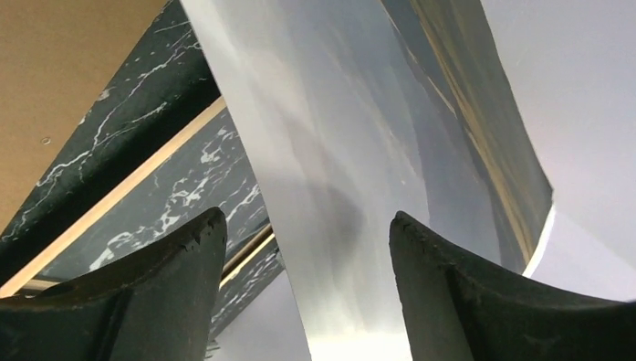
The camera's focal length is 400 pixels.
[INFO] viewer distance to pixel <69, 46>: 0.201 meters
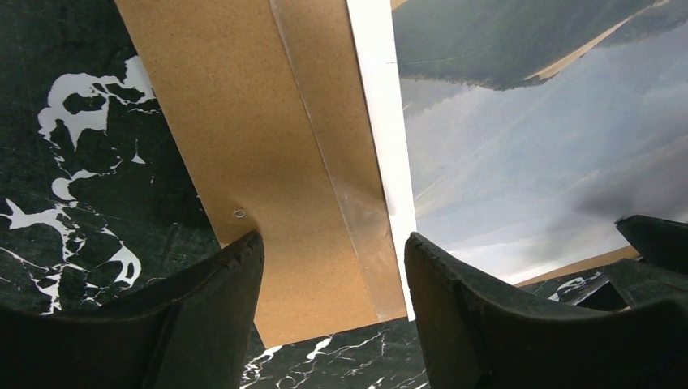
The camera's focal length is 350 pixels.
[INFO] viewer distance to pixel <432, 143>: 0.137 meters
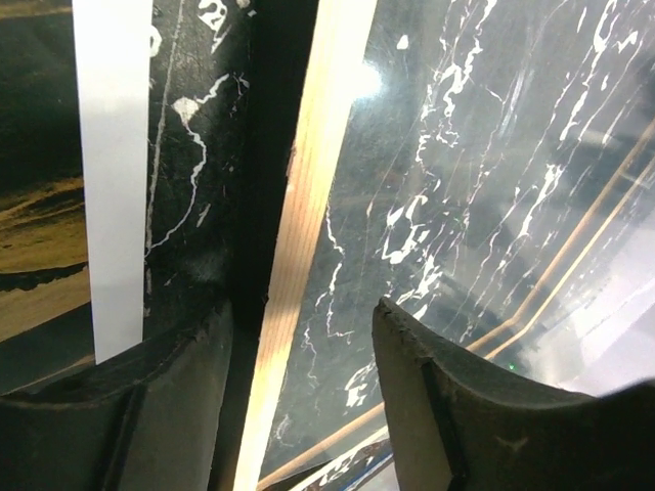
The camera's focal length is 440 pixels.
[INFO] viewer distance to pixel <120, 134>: 0.089 meters
